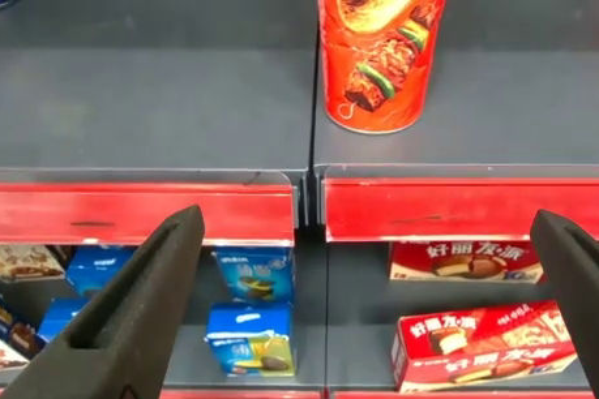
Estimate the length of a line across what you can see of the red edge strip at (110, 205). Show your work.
Actual span ~ 3.8 cm
Edge pixels: (110, 182), (110, 243)
Span in pixels = 243 - 182 = 61 px
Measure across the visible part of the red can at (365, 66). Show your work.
Actual span ~ 6.0 cm
Edge pixels: (324, 66), (431, 66)
Span in pixels = 431 - 324 = 107 px
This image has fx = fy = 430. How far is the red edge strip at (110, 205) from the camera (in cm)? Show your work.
Depth = focal length * actual span / span in pixels = 430 * 3.8 / 61 = 26.8 cm
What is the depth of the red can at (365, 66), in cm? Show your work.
Depth = focal length * actual span / span in pixels = 430 * 6.0 / 107 = 24.1 cm
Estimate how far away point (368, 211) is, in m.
0.249
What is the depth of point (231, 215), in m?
0.251
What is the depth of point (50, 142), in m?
0.267
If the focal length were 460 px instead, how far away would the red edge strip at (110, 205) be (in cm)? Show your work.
Depth = focal length * actual span / span in pixels = 460 * 3.8 / 61 = 28.7 cm
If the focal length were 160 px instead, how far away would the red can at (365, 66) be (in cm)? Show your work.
Depth = focal length * actual span / span in pixels = 160 * 6.0 / 107 = 9.0 cm
